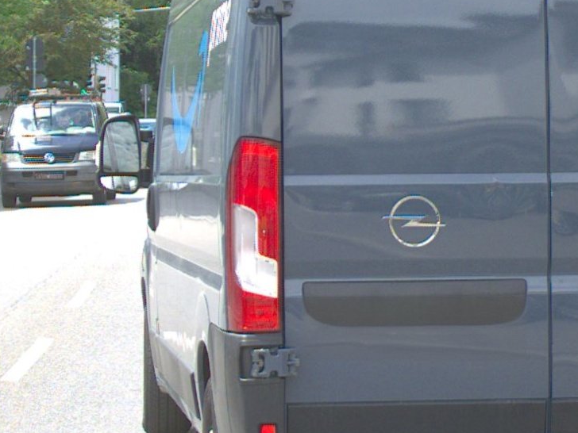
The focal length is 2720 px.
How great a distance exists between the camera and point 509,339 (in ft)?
27.1

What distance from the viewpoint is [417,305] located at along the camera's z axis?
8.15 meters

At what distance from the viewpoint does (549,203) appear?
8.18 metres

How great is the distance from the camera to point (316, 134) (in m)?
8.09

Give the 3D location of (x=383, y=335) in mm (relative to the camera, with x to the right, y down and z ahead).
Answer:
(288, 358, 8251)

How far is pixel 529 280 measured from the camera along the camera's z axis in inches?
323

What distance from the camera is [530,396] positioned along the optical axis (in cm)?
821

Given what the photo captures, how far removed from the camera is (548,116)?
821 centimetres

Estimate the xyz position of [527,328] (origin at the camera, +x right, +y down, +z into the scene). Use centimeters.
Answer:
(72, 34, 825)

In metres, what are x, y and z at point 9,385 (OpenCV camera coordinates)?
(-1.58, 0.96, 15.50)

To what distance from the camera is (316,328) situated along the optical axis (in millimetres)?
8147

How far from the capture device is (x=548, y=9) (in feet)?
26.9
